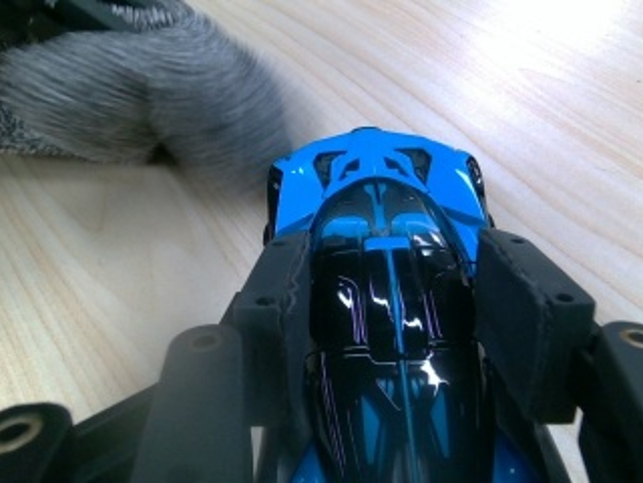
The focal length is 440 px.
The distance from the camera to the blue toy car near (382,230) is 9.9 centimeters.
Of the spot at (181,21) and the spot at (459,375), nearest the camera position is the spot at (459,375).
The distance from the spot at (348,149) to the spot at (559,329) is 9.2 centimeters.
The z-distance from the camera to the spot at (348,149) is 14.2 centimeters.
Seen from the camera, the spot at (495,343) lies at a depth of 8.2 centimeters.
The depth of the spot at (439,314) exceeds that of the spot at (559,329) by 2.2 centimeters.
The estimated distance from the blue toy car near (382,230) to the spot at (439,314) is 2.3 centimeters.
